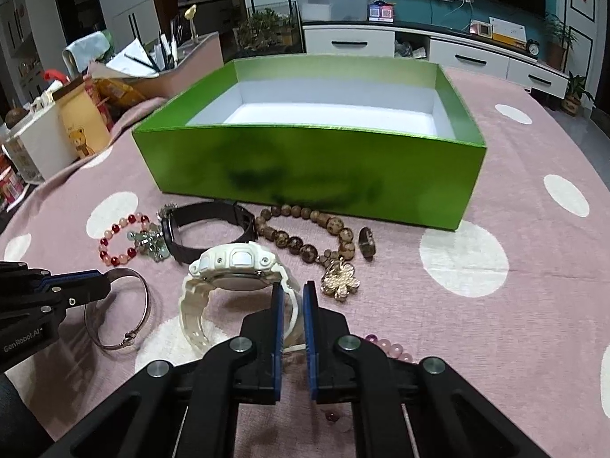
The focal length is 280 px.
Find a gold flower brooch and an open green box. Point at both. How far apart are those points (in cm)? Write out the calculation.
Gold flower brooch: pixel (339, 279), depth: about 15.6 cm
Open green box: pixel (313, 167), depth: about 17.9 cm
Offset in the image plane: about 7.0 cm
Depth offset = 17.9 - 15.6 = 2.3 cm
Straight-line distance = sqrt(offset in the image plane^2 + depth offset^2) = sqrt(7.0^2 + 2.3^2) = 7.4 cm
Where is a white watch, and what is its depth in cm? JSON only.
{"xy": [232, 270], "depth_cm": 12.2}
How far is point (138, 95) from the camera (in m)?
0.440
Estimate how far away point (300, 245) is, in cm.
18.3
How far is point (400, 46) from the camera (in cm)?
146.5
